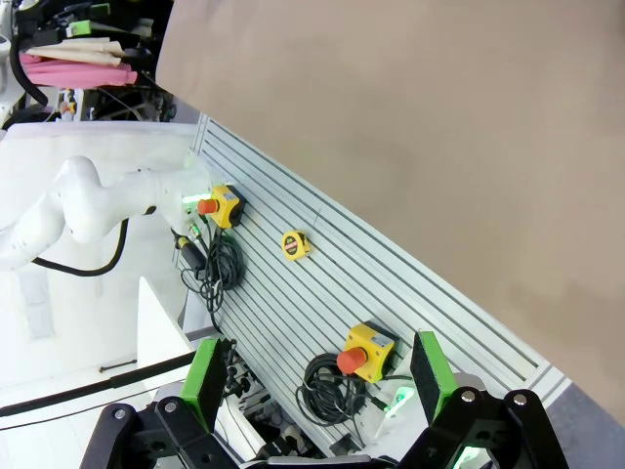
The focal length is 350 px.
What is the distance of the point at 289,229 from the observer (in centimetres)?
74.7

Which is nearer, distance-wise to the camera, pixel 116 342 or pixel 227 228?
pixel 227 228

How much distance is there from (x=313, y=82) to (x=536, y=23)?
12.17 inches

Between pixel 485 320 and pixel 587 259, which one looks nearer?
pixel 587 259

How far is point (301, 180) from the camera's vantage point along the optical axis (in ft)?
2.321

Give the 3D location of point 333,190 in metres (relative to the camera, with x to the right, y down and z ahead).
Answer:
(0.029, -0.069, 0.474)

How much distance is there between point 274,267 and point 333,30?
0.519 m

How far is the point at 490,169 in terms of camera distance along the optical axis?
12.81 inches

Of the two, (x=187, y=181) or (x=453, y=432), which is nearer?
(x=453, y=432)

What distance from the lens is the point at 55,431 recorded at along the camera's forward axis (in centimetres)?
139.7

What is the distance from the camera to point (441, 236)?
375mm

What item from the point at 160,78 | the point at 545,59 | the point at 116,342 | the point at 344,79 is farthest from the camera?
the point at 116,342

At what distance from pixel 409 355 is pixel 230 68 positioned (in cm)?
60.7

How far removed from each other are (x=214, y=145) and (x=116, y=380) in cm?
63.7

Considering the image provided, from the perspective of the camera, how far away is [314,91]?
0.470 metres

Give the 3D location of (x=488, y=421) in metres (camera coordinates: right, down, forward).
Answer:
(0.049, 0.050, 0.081)

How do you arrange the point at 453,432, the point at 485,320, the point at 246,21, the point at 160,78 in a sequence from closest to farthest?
the point at 453,432
the point at 485,320
the point at 246,21
the point at 160,78

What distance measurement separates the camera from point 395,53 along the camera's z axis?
1.234 feet

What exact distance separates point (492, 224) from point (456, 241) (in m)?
0.046

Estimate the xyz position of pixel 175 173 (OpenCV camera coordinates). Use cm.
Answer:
(-35.6, -17.6, 86.7)

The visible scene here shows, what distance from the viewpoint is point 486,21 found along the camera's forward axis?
0.959 ft

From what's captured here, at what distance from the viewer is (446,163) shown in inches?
14.12

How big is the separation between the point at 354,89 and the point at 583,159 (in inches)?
11.29
